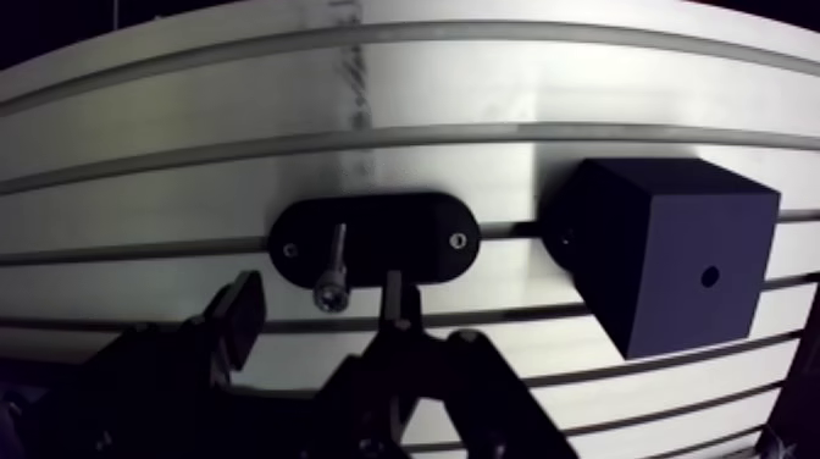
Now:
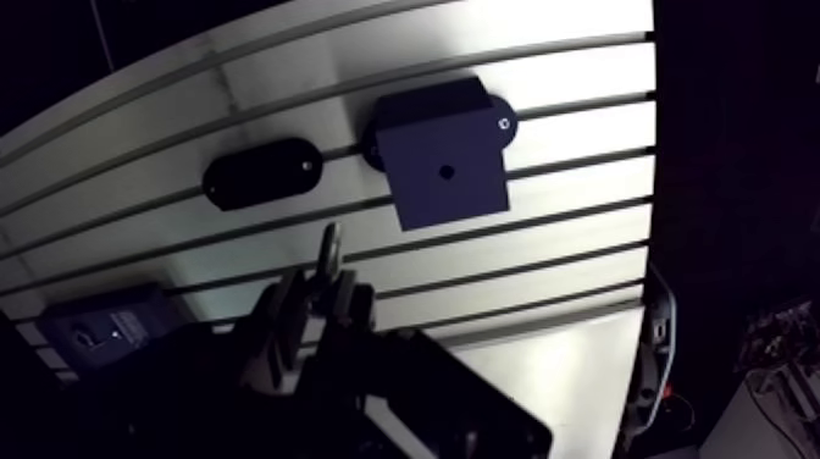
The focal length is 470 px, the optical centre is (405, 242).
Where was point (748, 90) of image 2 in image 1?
hidden
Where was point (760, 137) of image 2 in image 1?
hidden
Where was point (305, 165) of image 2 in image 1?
[455, 239]
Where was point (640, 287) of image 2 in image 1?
[757, 434]
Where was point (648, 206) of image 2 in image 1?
[796, 343]
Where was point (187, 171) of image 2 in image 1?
[248, 208]
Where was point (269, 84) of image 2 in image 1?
[431, 97]
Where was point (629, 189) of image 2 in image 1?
[787, 322]
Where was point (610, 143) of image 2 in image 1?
[789, 266]
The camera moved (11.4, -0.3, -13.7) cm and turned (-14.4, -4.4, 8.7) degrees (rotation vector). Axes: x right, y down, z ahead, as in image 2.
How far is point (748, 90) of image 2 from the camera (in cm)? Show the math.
Same point in image 1: hidden, so can't triangulate
Estimated depth ~ 123.5 cm
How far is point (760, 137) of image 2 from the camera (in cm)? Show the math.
Same point in image 1: hidden, so can't triangulate
Estimated depth ~ 133.2 cm
